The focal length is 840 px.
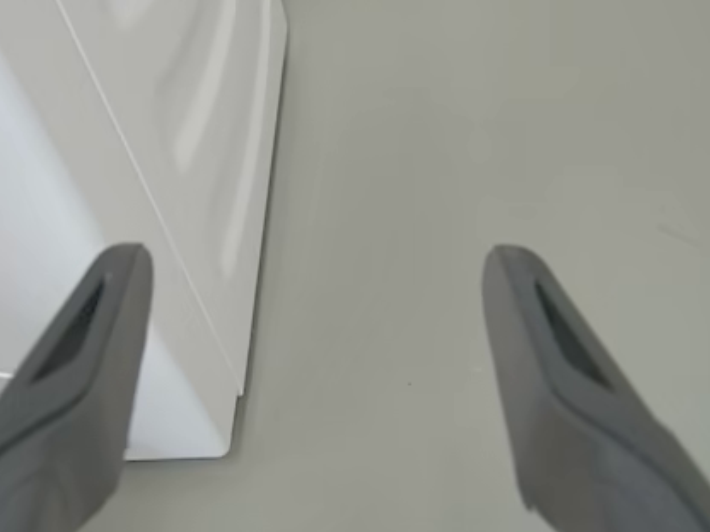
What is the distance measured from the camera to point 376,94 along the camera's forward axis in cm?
68.8

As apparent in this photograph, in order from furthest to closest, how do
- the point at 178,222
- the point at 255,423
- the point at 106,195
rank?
the point at 255,423
the point at 178,222
the point at 106,195

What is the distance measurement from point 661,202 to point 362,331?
8.59 inches

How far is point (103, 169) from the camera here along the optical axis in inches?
13.02

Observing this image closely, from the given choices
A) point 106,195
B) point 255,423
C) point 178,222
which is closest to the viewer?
point 106,195

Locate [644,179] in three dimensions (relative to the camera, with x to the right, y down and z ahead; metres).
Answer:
(0.197, -0.059, 0.589)

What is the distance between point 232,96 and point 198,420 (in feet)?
0.70

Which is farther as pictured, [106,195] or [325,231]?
[325,231]

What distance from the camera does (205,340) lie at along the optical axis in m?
0.45

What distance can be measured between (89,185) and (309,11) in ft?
1.68

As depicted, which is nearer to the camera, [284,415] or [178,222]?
[178,222]

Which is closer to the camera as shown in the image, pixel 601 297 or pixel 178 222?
pixel 178 222

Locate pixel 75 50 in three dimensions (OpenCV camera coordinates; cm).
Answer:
(-10.7, -8.3, 31.1)

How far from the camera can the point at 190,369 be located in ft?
1.37

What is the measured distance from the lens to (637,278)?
1.764 feet

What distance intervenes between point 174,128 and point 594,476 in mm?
371

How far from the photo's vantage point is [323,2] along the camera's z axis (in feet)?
2.58

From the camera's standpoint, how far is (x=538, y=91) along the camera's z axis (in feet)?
2.17

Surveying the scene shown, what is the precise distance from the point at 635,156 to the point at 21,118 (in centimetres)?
45.1

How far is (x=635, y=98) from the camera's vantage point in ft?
2.10

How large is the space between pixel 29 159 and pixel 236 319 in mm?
234

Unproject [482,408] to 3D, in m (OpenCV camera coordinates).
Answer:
(0.072, 0.082, 0.497)

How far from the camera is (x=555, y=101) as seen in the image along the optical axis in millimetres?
653
